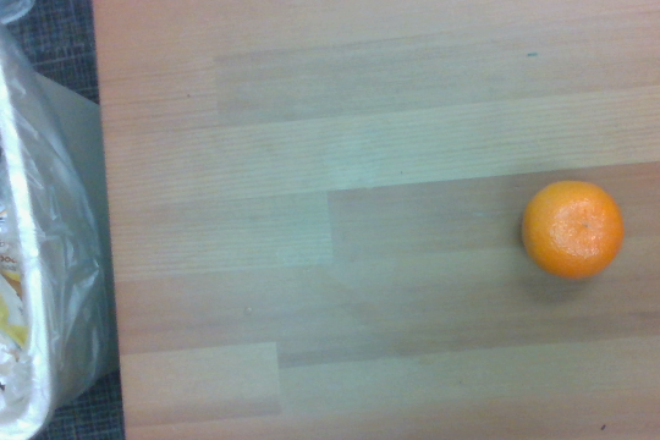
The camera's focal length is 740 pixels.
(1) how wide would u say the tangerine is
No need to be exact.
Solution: roughly 2 inches
